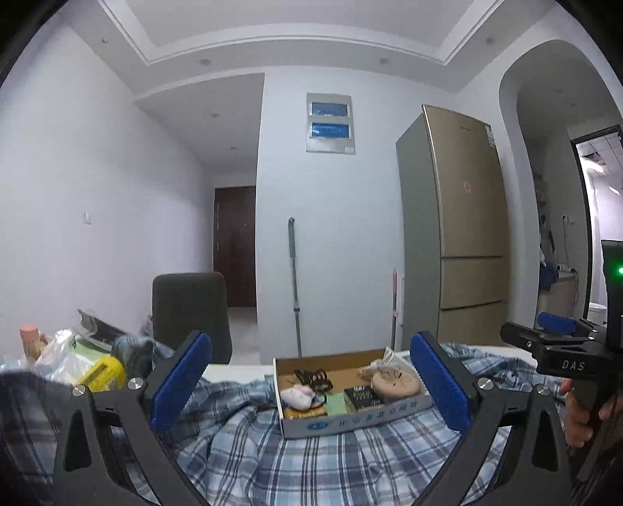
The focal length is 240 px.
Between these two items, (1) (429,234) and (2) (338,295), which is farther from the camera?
(2) (338,295)

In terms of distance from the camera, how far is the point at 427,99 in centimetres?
146.3

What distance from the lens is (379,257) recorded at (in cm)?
148.3

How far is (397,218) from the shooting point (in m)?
1.48

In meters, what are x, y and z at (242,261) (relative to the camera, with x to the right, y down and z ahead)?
(-1.171, -0.019, 3.977)

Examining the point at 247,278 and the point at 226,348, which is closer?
the point at 226,348

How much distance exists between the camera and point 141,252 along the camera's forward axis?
1.90 meters

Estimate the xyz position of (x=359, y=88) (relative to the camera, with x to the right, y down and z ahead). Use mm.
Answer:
(368, -1321, 1440)

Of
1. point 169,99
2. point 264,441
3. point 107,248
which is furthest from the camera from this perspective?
point 169,99

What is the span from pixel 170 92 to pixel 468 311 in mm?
2713

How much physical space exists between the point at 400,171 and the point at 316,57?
111.9cm

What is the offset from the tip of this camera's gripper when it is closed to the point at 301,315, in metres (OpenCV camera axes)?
(-0.059, 0.292, 1.334)

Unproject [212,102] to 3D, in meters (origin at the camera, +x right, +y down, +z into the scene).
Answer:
(-0.951, -1.535, 1.769)

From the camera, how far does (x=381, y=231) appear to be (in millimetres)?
1477

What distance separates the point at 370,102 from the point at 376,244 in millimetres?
1068

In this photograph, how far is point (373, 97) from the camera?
1.45 metres

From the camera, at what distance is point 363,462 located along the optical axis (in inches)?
8.08

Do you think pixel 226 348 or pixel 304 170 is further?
pixel 304 170

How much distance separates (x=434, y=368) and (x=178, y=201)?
322.3cm

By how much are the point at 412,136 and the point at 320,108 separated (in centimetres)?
68.0

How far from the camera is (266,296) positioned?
1.45 meters

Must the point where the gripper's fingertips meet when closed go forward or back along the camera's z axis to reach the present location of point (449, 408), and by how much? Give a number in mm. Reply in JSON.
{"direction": "back", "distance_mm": 62}

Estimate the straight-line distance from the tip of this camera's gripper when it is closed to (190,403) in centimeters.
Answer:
24.1

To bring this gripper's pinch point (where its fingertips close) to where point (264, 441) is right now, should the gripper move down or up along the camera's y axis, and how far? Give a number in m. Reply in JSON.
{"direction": "down", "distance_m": 0.204}

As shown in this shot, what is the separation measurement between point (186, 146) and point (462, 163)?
318.4 cm

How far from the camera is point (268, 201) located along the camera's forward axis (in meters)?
1.44

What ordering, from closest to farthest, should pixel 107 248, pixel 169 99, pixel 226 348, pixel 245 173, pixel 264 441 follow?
pixel 264 441 → pixel 226 348 → pixel 107 248 → pixel 169 99 → pixel 245 173
